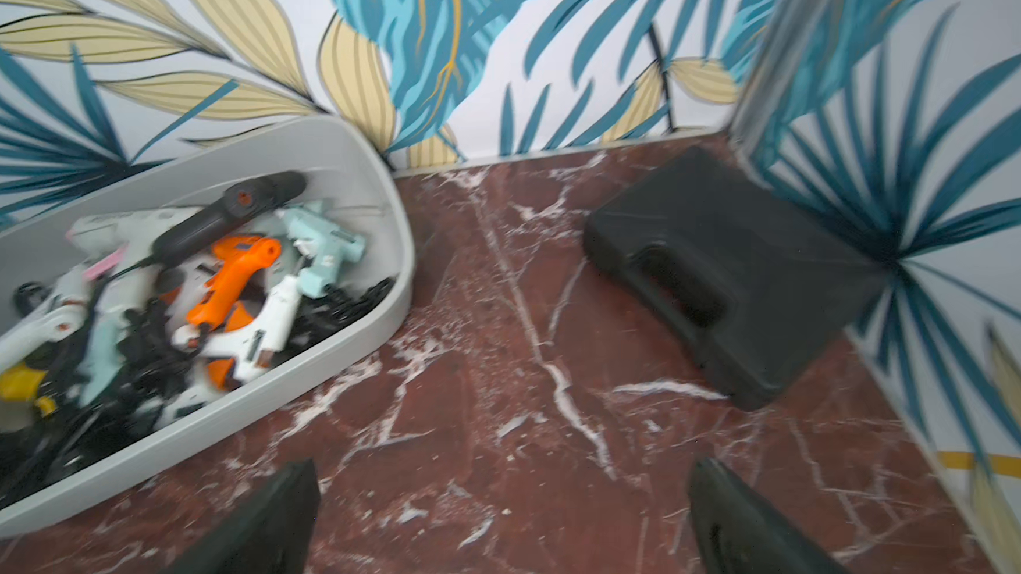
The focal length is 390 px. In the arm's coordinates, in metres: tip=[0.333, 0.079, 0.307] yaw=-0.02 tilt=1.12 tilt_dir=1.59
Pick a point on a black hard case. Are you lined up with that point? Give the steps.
Black hard case: at (730, 274)
Where the gripper would land if lowered vertically: (523, 551)
Error right in the image ≈ 0.207 m
Error up in the image ≈ 0.203 m
Image right, in the arm's axes = (cos(yaw), sin(yaw)) = (cos(-0.02), sin(-0.02)) = (1.000, -0.020)
Image up, in the arm's axes = (-sin(yaw), cos(yaw)) = (0.020, 1.000)
Move = error right × image right + error up × image up = 0.207 × (1.000, -0.020) + 0.203 × (0.020, 1.000) = (0.211, 0.199) m
New position = tip + move = (0.333, 0.079) + (0.211, 0.199) = (0.544, 0.278) m
Distance to move = √(0.211² + 0.199²) = 0.290 m
Lined up (within 0.02 m)? 0.290 ≥ 0.02, so no
